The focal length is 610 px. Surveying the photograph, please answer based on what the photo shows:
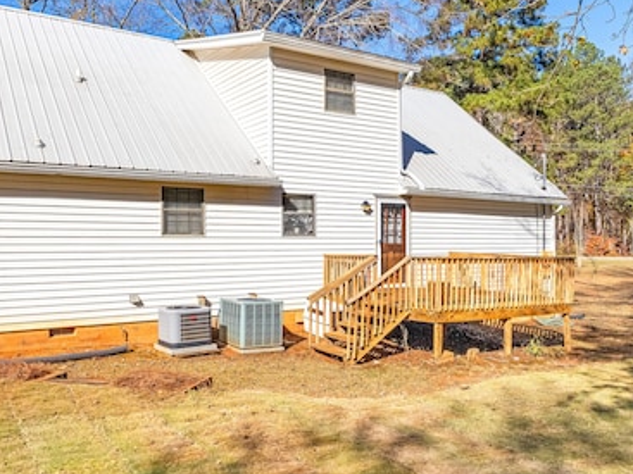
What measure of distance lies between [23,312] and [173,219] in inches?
101

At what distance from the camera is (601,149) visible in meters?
35.4

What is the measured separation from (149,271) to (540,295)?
6546 mm

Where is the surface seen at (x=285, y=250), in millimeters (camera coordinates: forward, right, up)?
(11198, -544, -251)

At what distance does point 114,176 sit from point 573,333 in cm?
930

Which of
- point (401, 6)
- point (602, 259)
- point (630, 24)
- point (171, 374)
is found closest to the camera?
point (630, 24)

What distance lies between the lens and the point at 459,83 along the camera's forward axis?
28057 mm

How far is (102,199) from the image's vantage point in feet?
31.5

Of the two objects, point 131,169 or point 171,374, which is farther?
point 131,169

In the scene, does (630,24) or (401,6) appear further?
(401,6)

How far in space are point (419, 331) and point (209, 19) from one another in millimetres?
16640

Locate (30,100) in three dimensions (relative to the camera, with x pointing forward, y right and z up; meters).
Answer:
(10.07, -4.50, 2.16)

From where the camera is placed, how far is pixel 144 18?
79.4 ft

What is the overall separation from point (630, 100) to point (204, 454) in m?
43.8

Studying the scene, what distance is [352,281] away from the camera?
1027cm

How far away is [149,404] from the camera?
656 cm

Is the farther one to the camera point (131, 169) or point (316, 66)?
point (316, 66)

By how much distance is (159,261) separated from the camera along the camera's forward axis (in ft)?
33.0

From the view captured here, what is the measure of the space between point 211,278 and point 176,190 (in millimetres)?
1581

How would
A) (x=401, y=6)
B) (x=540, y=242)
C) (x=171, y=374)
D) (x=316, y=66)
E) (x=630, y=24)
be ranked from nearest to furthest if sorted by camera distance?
(x=630, y=24), (x=171, y=374), (x=316, y=66), (x=540, y=242), (x=401, y=6)

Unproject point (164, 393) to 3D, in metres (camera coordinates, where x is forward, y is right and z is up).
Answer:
(6.94, -1.67, -1.74)

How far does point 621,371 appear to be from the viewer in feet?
27.5

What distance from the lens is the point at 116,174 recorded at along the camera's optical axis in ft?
30.7
